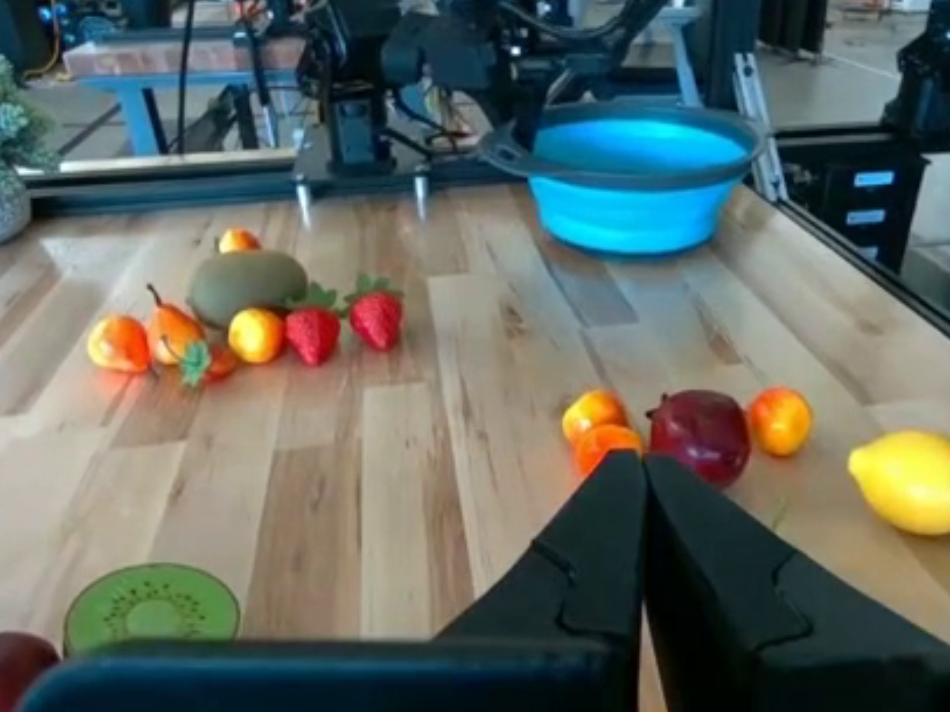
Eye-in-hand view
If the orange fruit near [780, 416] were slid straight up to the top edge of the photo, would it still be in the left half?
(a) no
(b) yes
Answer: (a) no
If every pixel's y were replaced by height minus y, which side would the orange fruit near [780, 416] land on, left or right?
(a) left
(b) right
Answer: (b) right
